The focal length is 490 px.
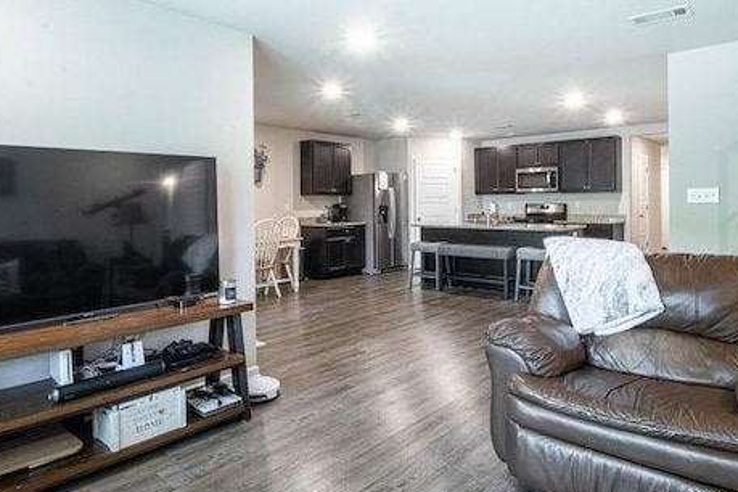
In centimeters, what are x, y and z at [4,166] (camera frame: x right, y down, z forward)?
(-159, -35, 220)

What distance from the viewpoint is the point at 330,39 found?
136 inches

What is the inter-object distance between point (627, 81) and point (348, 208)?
198 inches

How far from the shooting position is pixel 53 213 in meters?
2.35

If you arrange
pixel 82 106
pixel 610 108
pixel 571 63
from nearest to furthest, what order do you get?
pixel 82 106
pixel 571 63
pixel 610 108

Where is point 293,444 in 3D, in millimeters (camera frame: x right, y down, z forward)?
(-383, 1012, 2621)

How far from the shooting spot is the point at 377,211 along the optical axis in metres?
8.28

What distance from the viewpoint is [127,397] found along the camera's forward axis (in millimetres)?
2427

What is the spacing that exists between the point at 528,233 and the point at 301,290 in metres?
3.16

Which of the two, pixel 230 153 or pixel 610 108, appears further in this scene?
pixel 610 108

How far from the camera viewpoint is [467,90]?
16.9ft

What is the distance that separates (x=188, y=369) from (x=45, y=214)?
1.01m

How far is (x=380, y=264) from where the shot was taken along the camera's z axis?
8.46 meters

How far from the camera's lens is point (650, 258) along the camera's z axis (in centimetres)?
241

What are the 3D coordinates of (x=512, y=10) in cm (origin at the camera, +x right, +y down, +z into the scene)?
(89, -146, 293)

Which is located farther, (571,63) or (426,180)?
(426,180)

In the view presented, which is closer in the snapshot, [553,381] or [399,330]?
[553,381]

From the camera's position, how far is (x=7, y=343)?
7.00ft

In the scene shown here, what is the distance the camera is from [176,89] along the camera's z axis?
9.71ft

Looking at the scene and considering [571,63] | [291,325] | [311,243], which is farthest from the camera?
[311,243]

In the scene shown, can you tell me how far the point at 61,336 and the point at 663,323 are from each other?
2714mm

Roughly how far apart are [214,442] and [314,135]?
6.30 meters

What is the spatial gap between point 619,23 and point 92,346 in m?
3.77
